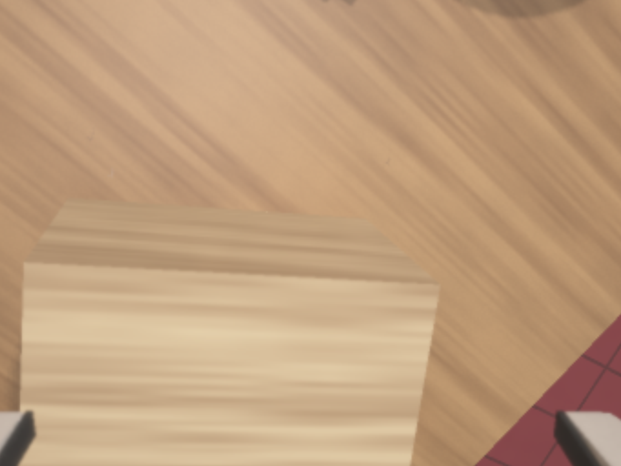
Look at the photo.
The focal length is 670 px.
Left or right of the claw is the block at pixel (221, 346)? left
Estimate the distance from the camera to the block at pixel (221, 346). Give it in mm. 146 mm
